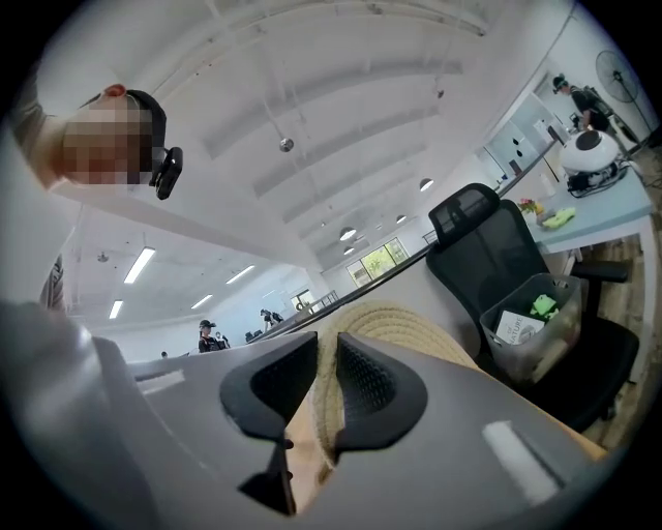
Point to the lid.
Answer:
(414,325)

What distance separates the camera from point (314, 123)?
2449mm

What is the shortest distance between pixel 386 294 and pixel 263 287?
6146 millimetres

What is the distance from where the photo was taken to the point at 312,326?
0.71 metres

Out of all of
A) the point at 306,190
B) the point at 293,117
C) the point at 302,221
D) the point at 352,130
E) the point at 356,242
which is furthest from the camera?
the point at 356,242

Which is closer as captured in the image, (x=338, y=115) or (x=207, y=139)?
(x=207, y=139)

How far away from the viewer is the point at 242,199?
8.580 ft

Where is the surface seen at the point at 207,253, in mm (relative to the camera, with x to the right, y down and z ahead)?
(-3571, -213, 3909)

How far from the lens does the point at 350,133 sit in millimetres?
3076

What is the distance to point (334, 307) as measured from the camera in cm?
72.3

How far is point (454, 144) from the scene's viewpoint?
339.0 centimetres

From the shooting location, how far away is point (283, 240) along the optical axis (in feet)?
13.14

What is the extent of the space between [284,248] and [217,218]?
2160mm

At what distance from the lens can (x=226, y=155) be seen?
2.06m

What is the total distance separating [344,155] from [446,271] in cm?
397.9

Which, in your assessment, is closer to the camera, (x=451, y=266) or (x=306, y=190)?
(x=451, y=266)

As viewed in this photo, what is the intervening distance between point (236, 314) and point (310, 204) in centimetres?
519.1

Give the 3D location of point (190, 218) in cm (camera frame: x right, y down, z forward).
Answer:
(-129.5, -38.7, 115.6)
